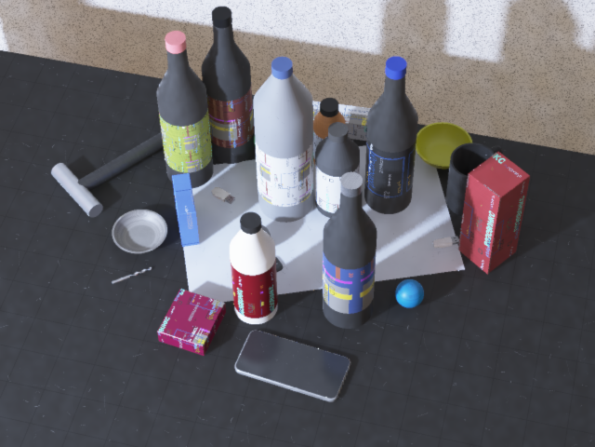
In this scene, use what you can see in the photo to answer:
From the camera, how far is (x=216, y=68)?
2128 mm

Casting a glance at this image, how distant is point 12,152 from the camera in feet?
7.570

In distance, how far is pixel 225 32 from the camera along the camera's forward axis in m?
2.083

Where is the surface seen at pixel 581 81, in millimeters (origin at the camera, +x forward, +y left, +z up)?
(2568, -522, 261)

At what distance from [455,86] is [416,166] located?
42.9 centimetres

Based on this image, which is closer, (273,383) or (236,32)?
(273,383)

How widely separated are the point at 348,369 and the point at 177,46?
0.532 metres

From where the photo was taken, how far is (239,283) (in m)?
2.022

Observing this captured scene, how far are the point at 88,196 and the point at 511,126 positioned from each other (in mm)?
906

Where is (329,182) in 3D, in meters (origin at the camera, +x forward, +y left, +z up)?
(2.145, -0.049, 0.064)

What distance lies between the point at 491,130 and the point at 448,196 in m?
0.556

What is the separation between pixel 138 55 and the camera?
110.75 inches

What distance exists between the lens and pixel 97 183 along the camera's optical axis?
7.360 feet

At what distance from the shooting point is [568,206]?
7.296 ft

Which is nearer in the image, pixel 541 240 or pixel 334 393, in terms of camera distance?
pixel 334 393

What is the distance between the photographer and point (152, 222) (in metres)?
2.205

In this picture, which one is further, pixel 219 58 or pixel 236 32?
pixel 236 32
